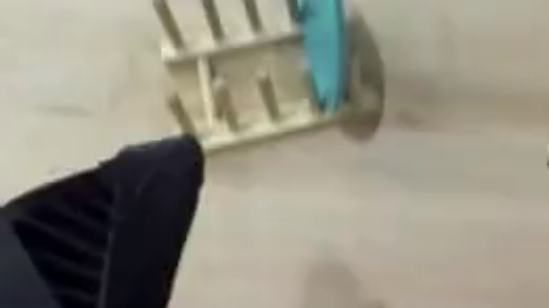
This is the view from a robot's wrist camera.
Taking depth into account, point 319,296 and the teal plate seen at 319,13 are 15.8 centimeters apart.
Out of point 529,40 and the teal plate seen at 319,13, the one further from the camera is point 529,40.
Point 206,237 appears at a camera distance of 46.2 centimeters.
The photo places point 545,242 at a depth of 42.8 centimeters.
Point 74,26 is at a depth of 53.9 centimeters.
